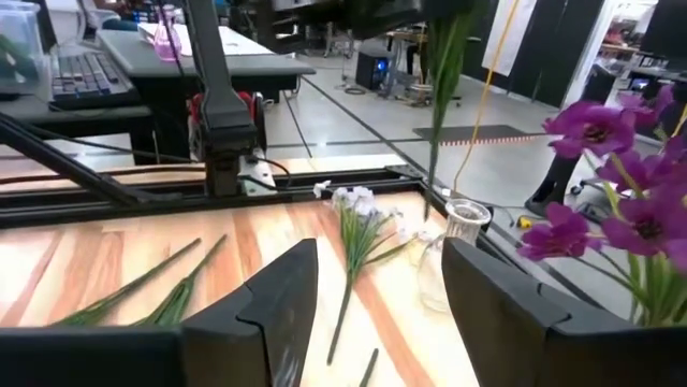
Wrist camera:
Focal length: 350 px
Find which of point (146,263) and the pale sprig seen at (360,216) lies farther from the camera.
The pale sprig seen at (360,216) is further.
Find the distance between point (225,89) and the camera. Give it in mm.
Around 502mm.
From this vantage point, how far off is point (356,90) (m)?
About 4.924m.
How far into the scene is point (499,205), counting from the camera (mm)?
2535mm from the camera.
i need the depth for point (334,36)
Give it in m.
0.229m from the camera.
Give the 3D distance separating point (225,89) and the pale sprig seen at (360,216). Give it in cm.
27.9cm
